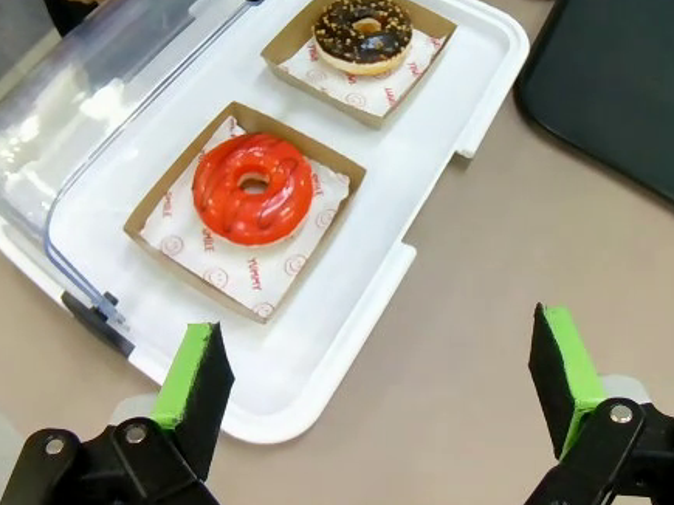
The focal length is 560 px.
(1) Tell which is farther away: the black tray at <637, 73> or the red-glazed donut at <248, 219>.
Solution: the black tray
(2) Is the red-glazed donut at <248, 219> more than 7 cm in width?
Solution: yep
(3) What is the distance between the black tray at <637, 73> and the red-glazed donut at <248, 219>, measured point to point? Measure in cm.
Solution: 44.9 cm
